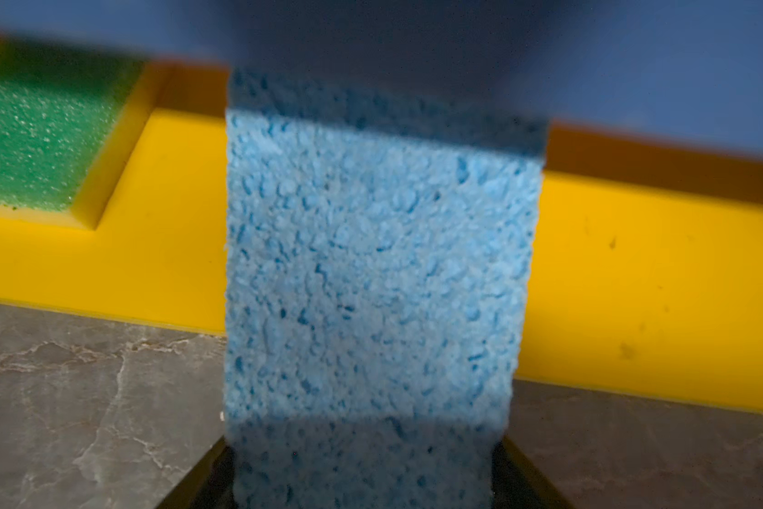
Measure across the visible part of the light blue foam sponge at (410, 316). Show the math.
Actual size ≈ 7.2 cm
Edge pixels: (226, 302), (522, 326)
Size in the image = √((522 − 226)² + (326 − 302)²) = 297 px
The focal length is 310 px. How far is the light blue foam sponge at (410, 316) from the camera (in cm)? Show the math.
Depth = focal length × actual size ÷ size in the image = 310 × 7.2 ÷ 297 = 7.5 cm
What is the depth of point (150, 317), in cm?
13.2
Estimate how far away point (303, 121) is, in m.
0.069
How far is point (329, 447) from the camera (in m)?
0.076
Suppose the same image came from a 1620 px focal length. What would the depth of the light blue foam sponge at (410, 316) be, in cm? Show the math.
Depth = focal length × actual size ÷ size in the image = 1620 × 7.2 ÷ 297 = 39.3 cm
